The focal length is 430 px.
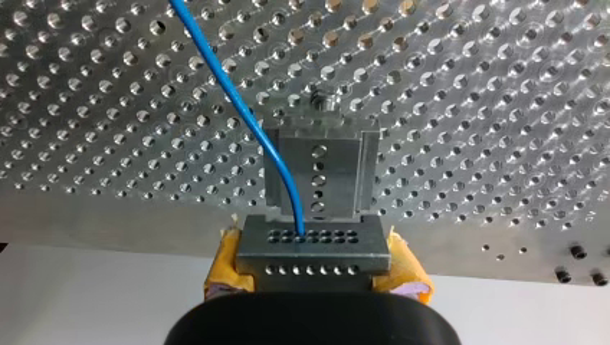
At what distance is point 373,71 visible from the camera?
261 millimetres

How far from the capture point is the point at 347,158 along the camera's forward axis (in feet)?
0.408

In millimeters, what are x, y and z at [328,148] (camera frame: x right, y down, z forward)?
(6, -10, 123)

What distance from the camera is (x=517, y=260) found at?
1.178 ft

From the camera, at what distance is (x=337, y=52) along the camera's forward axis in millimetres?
256

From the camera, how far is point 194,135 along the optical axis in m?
0.299

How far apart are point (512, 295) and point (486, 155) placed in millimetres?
615

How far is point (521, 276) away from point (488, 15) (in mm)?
234

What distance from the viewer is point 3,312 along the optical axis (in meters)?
0.734

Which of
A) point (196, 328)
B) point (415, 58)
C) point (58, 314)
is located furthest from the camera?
point (58, 314)

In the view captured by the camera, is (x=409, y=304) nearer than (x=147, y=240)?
Yes

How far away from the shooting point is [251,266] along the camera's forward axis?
117 mm

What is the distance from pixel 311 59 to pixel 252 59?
36mm

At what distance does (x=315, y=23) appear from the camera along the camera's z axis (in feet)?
0.806

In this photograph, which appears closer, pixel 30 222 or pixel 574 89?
pixel 574 89

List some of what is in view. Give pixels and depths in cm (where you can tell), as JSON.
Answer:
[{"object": "table", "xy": [108, 108], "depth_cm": 28.9}, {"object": "fixture", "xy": [317, 176], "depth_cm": 12.8}, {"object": "blue cable", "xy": [238, 108]}]

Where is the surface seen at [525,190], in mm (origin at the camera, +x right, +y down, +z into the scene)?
(157, 4, 312)

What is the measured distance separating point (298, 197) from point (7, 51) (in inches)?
9.70
